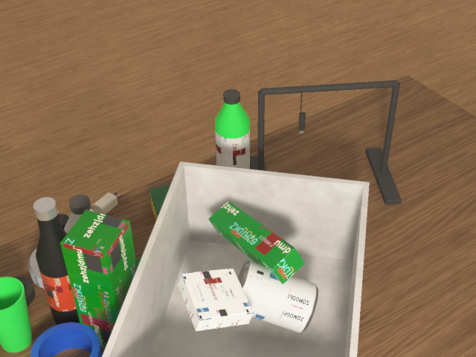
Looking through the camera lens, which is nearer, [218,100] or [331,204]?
[331,204]

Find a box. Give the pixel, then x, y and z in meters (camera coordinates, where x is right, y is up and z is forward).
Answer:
[256, 242], at (0.027, -0.092, 1.015)

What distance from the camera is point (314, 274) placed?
1162mm

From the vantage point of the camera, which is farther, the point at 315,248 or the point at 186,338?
the point at 315,248

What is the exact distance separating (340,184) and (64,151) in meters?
1.780

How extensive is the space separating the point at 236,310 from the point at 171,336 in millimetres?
188

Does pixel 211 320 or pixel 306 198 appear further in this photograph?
pixel 306 198

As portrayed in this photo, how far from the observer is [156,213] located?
1.237 meters

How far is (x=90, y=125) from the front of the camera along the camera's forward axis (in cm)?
279.1

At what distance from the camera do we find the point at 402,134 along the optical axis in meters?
1.457

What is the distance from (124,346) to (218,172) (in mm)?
331

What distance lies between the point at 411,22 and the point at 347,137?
2.154 metres

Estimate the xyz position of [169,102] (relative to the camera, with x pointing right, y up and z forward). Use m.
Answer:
(-0.281, 0.315, 2.908)

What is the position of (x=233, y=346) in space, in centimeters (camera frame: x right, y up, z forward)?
(-0.7, -25.1, 105.5)

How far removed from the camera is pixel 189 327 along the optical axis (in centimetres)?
108.2

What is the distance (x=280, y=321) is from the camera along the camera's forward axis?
0.985 meters

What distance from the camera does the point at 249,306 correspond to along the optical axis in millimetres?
936

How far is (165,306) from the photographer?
1100mm

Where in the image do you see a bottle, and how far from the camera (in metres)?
(53, 262), 0.997 metres
